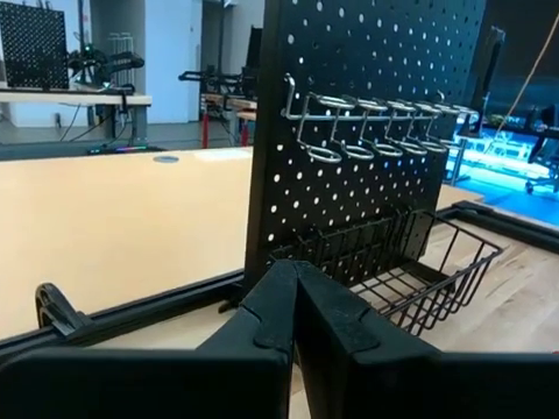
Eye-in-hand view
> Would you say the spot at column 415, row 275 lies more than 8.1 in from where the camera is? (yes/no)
Yes.
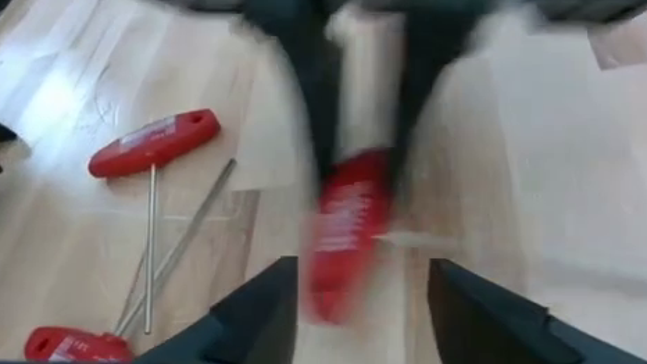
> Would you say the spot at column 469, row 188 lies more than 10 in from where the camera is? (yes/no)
No.
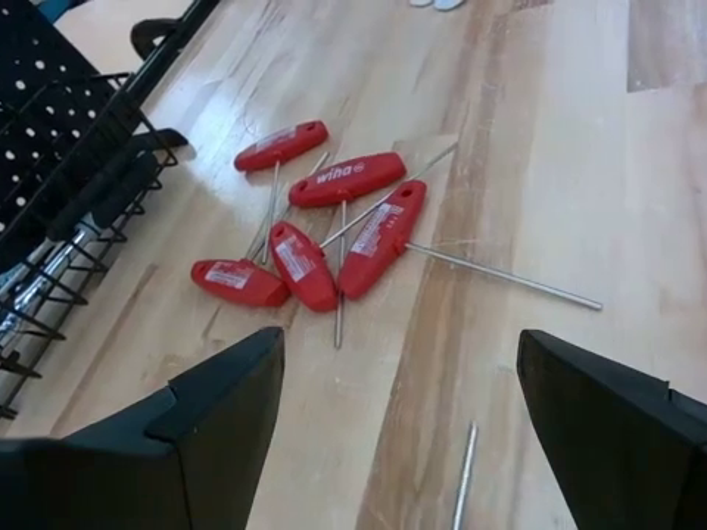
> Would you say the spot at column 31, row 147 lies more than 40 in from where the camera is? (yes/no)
No.
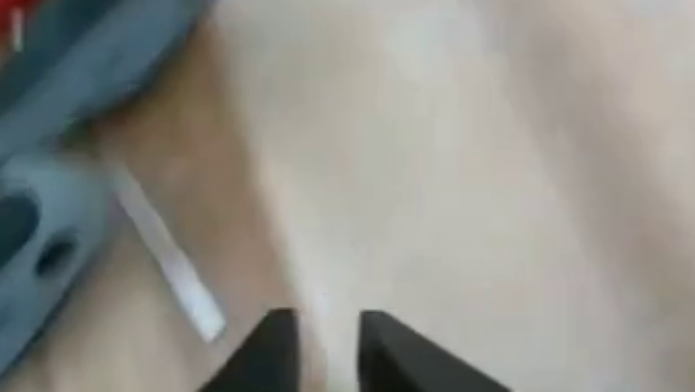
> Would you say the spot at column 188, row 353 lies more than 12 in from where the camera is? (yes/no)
No.
